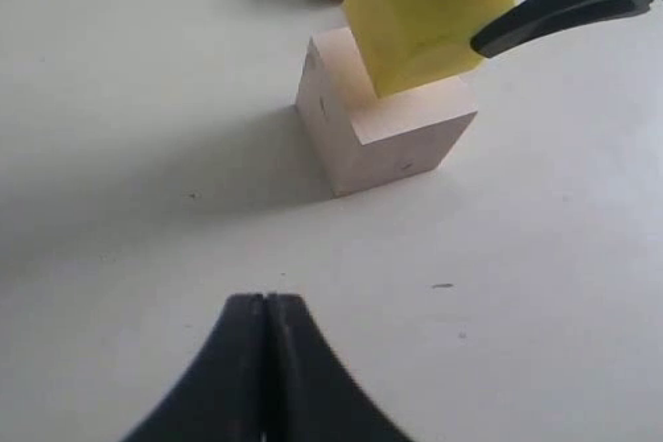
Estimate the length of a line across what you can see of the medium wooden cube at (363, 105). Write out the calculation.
Physical size ≈ 10.6 cm
Endpoints: (304, 123), (456, 78)
Apparent size = sqrt((456 - 304)^2 + (123 - 78)^2) = 159 px
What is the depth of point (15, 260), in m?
0.400
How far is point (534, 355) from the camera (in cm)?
40.2
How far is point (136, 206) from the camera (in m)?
0.423
